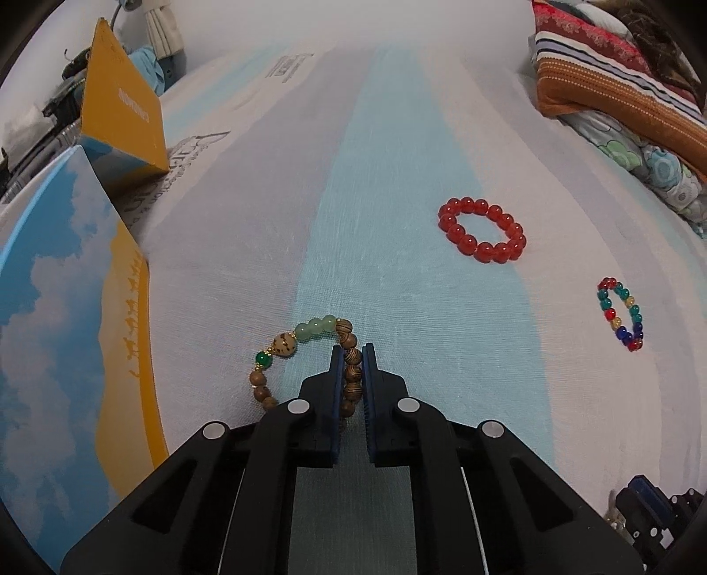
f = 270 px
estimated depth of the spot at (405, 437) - 6.8 centimeters
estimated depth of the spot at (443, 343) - 13.9 centimeters
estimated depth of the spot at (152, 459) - 8.7 centimeters
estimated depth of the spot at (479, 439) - 6.1 centimeters
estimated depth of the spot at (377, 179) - 23.1 centimeters
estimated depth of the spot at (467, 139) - 30.3 centimeters
